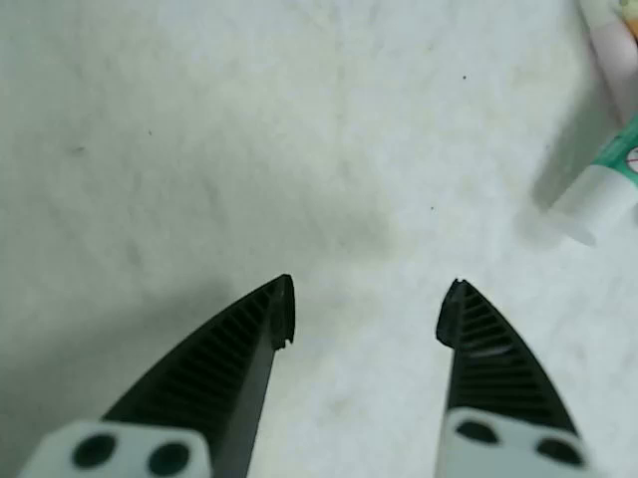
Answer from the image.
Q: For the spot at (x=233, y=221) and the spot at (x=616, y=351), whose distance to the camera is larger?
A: spot at (x=616, y=351)
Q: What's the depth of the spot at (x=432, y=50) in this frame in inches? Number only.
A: 6.2
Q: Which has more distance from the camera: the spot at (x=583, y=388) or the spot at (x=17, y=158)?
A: spot at (x=583, y=388)
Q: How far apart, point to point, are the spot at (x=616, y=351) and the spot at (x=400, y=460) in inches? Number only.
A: 3.8
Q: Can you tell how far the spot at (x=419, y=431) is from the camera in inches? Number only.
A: 5.9
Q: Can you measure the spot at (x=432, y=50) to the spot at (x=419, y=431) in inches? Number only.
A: 5.1
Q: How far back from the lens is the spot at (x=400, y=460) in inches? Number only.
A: 5.8
